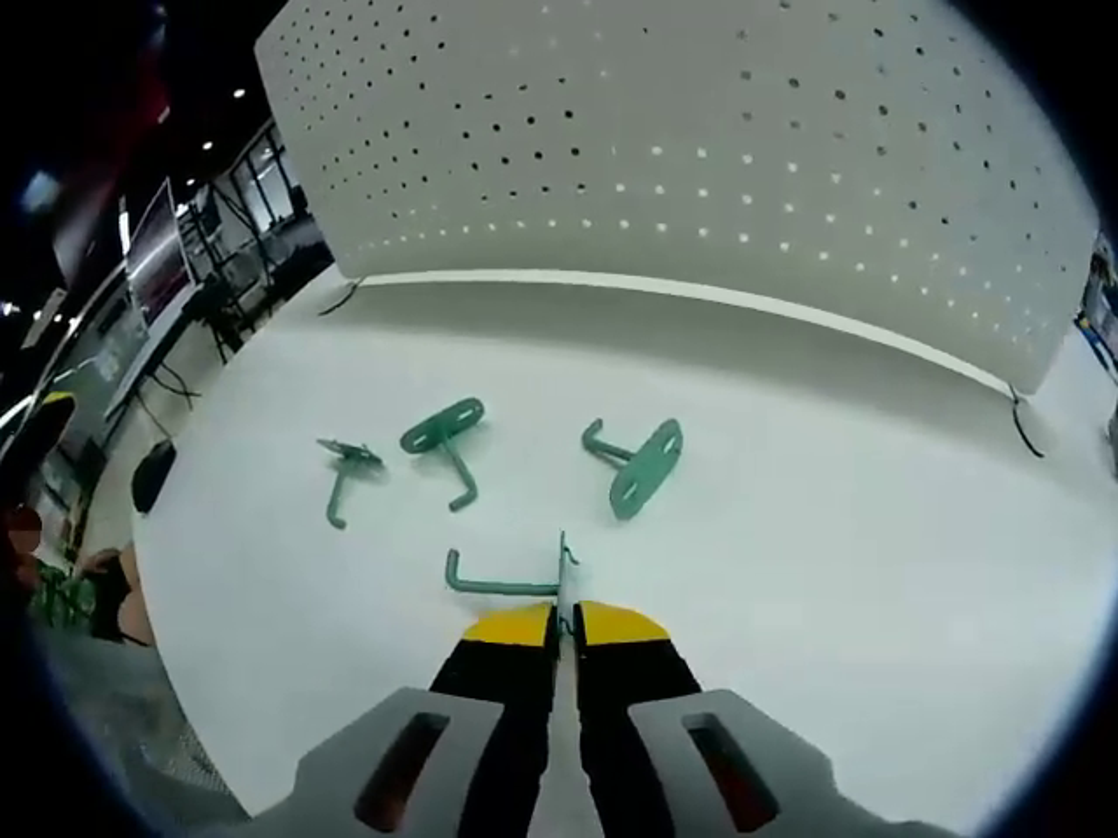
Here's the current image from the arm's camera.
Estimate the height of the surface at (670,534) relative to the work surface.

0.000 metres

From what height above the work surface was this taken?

0.134 metres

